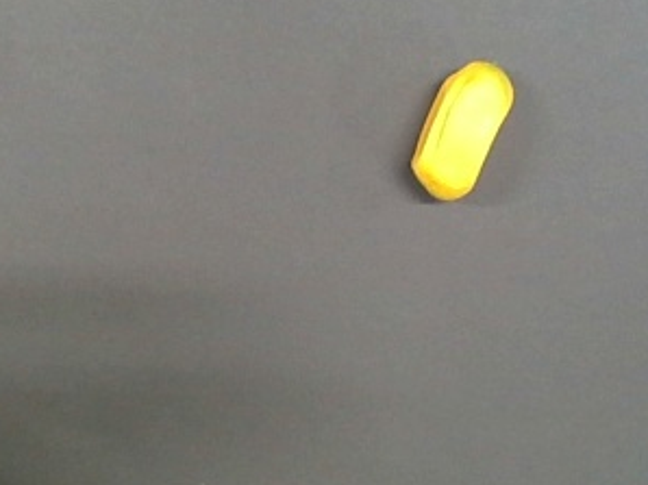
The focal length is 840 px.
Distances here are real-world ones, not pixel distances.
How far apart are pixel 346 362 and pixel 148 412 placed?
0.458ft

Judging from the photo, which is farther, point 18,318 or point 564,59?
point 18,318

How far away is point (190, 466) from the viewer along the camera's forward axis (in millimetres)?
572

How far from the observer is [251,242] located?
0.538 m

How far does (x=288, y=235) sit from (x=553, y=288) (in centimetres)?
17.3

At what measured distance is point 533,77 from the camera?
1.686ft

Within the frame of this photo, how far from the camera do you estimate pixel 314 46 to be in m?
0.511

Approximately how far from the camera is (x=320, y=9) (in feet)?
1.662

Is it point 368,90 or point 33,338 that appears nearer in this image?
point 368,90

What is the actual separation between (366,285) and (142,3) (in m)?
0.224

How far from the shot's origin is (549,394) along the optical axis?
55.8 centimetres

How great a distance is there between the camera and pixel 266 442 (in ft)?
1.862

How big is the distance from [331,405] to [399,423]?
47 mm

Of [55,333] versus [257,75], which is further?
[55,333]

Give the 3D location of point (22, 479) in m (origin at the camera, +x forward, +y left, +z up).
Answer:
(0.576, 0.213, -0.168)

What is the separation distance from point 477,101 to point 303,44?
0.110 metres

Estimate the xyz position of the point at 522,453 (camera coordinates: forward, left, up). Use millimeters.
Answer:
(567, -133, -142)

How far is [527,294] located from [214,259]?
0.663 ft

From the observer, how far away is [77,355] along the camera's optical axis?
55.5cm

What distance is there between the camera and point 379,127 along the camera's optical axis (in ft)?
1.710

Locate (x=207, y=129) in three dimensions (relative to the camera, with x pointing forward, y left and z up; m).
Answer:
(0.523, 0.073, 0.070)
